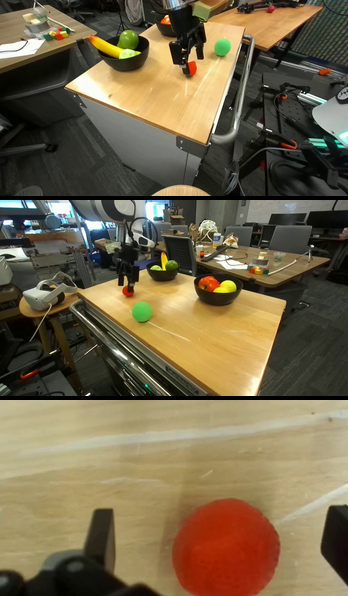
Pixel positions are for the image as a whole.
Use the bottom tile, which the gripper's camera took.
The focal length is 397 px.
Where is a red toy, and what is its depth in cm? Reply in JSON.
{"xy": [225, 550], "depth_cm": 14.9}
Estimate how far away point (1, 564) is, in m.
0.195
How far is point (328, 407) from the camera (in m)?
0.184
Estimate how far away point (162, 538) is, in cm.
19.3
